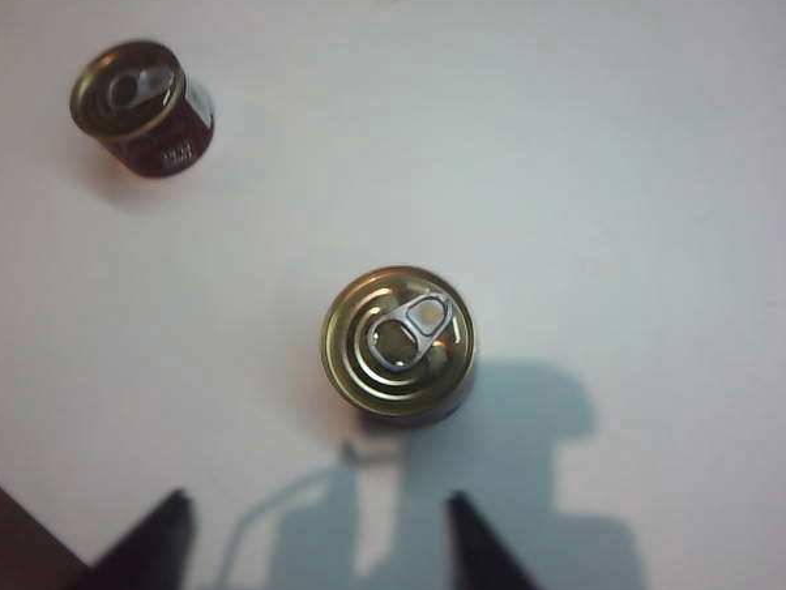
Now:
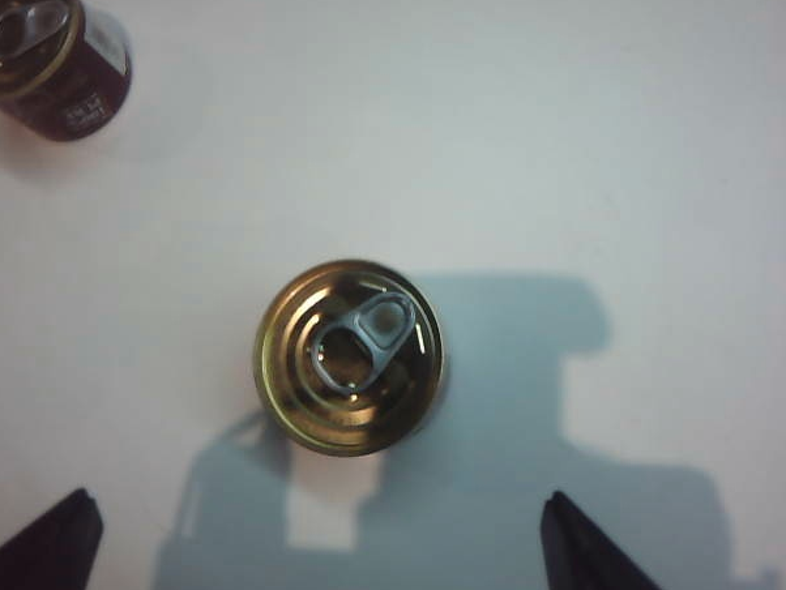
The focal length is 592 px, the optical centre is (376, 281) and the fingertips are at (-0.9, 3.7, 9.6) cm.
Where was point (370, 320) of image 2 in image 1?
[416, 313]
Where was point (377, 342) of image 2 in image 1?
[421, 330]
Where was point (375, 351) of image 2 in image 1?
[419, 337]
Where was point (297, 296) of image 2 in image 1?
[357, 294]
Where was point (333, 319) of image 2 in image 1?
[386, 312]
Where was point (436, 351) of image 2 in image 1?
[469, 338]
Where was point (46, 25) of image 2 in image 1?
[155, 85]
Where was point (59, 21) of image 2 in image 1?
[166, 83]
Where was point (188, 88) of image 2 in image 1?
[262, 139]
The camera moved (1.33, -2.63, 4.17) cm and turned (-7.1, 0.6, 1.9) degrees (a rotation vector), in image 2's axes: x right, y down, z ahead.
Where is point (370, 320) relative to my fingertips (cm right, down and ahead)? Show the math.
Match in image 1: (416, 313)
Lens distortion: small
With the camera's turn undone = (416, 313) rotated by (7.1, -0.6, -1.9) degrees = (410, 238)
Disparity in y = 238 − 320 = -82 px
Pixels from centre = 238 − 281 = -43 px
Depth = (focal length × move down − pixels from centre × move ahead) / disparity = (592 × (-2.63) − (-43) × 4.17) / (-82) = (-1556.96 − (-179.31)) / (-82) = -1377.65 / (-82) = 16.8 cm
Right of the camera = (x − centre x) × depth / focal length = (370 − 376) × 16.8 / 592 = -0.2 cm
Down from the camera = (y − centre y) × depth / focal length = (320 − 281) × 16.8 / 592 = 1.1 cm
Offset = (right, down, depth) − fingertips = (-0.2, 1.1, 16.8) − (-0.9, 3.7, 9.6) = (0.7, -2.6, 7.2) cm
Between the fingers? no
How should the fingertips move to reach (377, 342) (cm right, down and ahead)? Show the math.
Match in image 1: (421, 330)
Lens distortion: small
With the camera's turn undone = (421, 330) rotated by (7.1, -0.6, -1.9) degrees = (415, 255)
Disparity in y = 255 − 342 = -87 px
Pixels from centre = 255 − 281 = -26 px
Depth = (focal length × move down − pixels from centre × move ahead) / disparity = (592 × (-2.63) − (-26) × 4.17) / (-87) = (-1556.96 − (-108.42)) / (-87) = -1448.54 / (-87) = 16.6 cm
Right of the camera = (x − centre x) × depth / focal length = (377 − 376) × 16.6 / 592 = 0.0 cm
Down from the camera = (y − centre y) × depth / focal length = (342 − 281) × 16.6 / 592 = 1.7 cm
Offset = (right, down, depth) − fingertips = (0.0, 1.7, 16.6) − (-0.9, 3.7, 9.6) = (0.9, -2.0, 7.0) cm
Between the fingers? no
